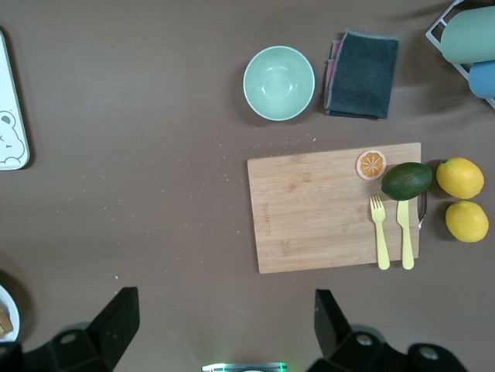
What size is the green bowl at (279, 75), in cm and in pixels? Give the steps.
True span ≈ 12.2 cm
Opposite edges: (278, 46), (278, 120)
Span in pixels = 120 − 46 = 74 px
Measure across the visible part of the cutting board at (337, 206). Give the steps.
True span ≈ 23.5 cm
Opposite edges: (333, 151), (343, 265)
Span in pixels = √((343 − 333)² + (265 − 151)²) = 114 px
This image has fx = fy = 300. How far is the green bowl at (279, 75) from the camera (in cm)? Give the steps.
Distance = focal length × true span / span in pixels = 300 × 12.2 / 74 = 49.5 cm
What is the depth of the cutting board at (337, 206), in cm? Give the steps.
Distance = focal length × true span / span in pixels = 300 × 23.5 / 114 = 61.8 cm
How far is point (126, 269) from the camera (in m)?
0.637
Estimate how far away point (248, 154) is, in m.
0.580
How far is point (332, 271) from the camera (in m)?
0.628
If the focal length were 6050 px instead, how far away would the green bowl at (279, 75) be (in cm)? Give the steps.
Distance = focal length × true span / span in pixels = 6050 × 12.2 / 74 = 997.4 cm
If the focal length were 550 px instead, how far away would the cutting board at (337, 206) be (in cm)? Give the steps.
Distance = focal length × true span / span in pixels = 550 × 23.5 / 114 = 113.4 cm
